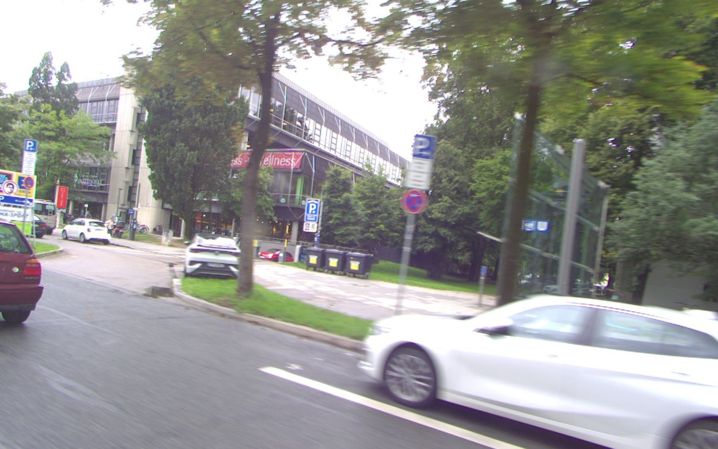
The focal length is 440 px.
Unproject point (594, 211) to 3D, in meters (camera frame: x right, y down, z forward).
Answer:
(7.69, -0.40, 14.74)

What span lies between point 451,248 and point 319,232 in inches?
609

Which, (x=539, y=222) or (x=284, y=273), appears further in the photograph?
(x=284, y=273)

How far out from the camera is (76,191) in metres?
52.3

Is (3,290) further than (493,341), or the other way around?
(3,290)

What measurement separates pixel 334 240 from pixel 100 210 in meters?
43.0

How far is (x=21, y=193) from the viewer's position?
719 inches

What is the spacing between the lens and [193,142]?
113ft

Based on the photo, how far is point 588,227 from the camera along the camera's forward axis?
54.9ft

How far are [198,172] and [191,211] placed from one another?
315 cm

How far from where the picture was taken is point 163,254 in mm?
26784

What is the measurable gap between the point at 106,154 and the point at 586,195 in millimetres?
53803

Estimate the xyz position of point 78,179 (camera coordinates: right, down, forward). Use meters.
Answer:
(-30.88, -4.71, 48.69)

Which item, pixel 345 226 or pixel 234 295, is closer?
pixel 234 295

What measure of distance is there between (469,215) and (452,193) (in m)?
3.61

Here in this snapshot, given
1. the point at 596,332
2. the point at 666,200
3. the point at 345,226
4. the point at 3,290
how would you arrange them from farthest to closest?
the point at 345,226 → the point at 666,200 → the point at 3,290 → the point at 596,332

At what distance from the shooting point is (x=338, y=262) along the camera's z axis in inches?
970

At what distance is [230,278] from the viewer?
1379 centimetres

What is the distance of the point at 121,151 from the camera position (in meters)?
54.2

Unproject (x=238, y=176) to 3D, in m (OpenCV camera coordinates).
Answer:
(-10.54, -3.97, 38.90)

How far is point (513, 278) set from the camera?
285 inches

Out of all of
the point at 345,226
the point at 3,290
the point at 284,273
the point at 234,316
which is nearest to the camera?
the point at 3,290

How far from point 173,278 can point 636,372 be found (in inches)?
561
